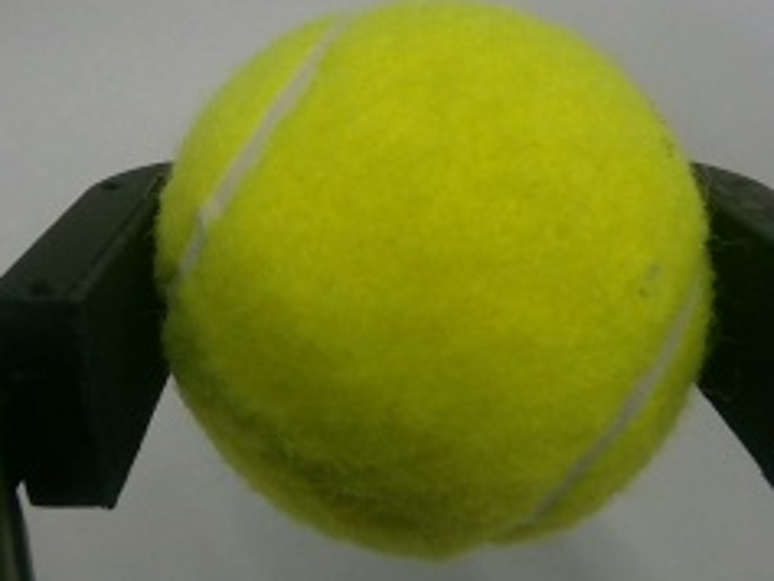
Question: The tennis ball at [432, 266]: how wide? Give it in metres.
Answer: 0.064 metres

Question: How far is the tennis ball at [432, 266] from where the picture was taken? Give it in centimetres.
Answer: 7.1 centimetres

